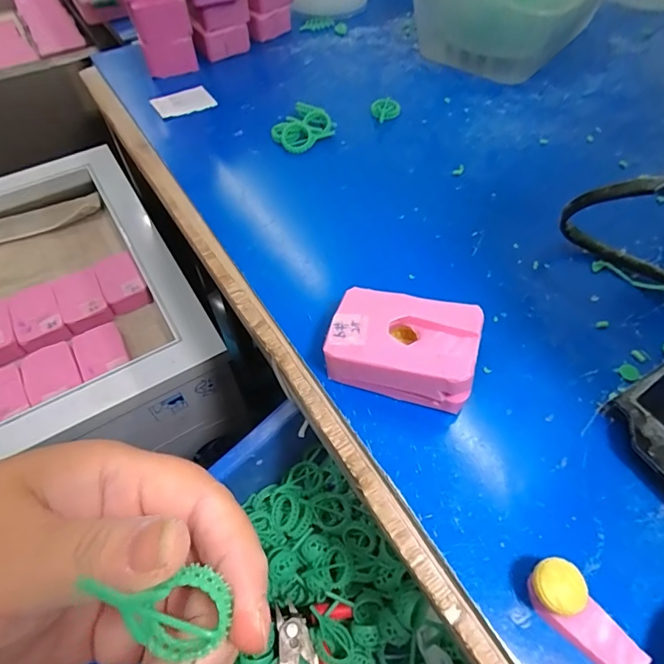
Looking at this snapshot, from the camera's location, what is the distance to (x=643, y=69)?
0.422 meters

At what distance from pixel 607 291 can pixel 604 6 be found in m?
0.403

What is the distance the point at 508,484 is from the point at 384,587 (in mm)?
134

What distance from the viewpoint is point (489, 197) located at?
31.8 centimetres

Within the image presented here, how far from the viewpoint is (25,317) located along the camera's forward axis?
47.1 cm

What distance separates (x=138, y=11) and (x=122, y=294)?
10.43 inches

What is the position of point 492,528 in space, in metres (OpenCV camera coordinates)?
(0.068, 0.083, 0.191)

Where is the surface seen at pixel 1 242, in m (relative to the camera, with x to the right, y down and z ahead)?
(-0.418, -0.113, 0.571)

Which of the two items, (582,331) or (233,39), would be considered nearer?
(582,331)

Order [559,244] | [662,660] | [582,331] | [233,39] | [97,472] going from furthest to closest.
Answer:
[233,39]
[559,244]
[582,331]
[662,660]
[97,472]

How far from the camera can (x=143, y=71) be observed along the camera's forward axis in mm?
428

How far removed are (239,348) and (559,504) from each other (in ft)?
3.307

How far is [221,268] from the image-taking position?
28.5cm

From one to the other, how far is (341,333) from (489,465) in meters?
0.091

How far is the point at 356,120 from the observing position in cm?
38.1

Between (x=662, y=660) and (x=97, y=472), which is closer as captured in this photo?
(x=97, y=472)

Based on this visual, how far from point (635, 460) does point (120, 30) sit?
0.633m

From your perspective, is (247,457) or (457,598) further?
(247,457)

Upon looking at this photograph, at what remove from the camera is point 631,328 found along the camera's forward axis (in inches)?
9.86

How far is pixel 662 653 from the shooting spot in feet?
0.538

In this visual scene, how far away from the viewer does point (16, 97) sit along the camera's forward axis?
647 mm

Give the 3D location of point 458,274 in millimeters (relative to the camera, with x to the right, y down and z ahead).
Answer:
(77, -35, 277)

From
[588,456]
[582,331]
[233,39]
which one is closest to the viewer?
[588,456]
